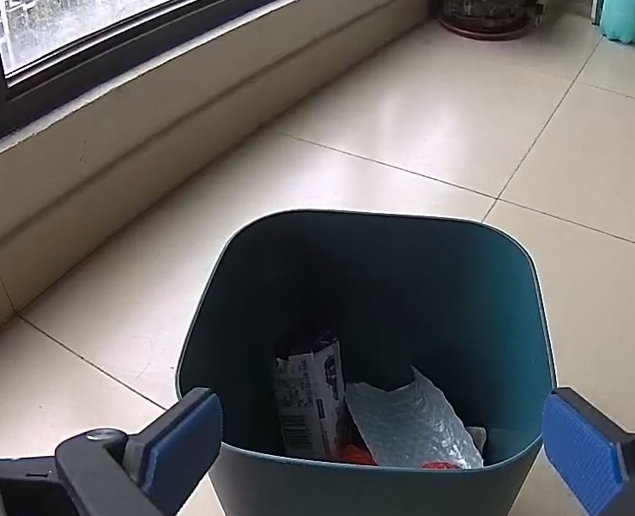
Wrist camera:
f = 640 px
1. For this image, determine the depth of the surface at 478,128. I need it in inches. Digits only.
45.2
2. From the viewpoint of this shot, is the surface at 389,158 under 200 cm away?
yes
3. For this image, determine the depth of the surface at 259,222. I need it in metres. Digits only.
0.460
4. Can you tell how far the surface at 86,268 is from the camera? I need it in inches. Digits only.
33.9
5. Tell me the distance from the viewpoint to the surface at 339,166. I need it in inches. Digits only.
41.4
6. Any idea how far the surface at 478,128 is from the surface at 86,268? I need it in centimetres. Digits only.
72.6
